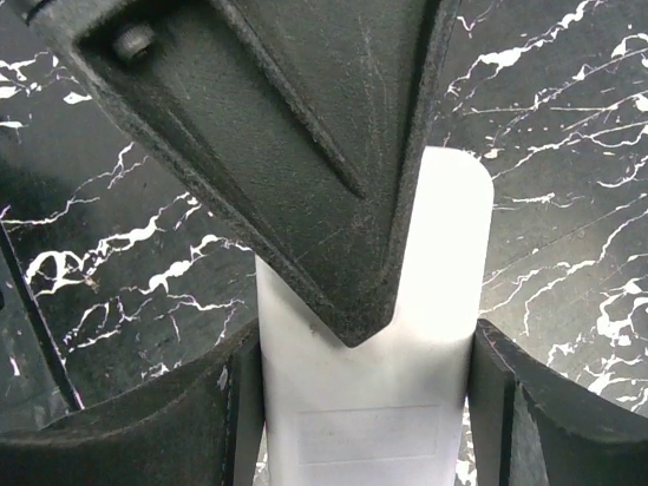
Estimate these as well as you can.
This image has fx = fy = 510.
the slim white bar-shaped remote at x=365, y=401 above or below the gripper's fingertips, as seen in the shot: Below.
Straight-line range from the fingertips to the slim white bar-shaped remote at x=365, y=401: 2.7 cm.
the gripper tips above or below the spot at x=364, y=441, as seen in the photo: Above.
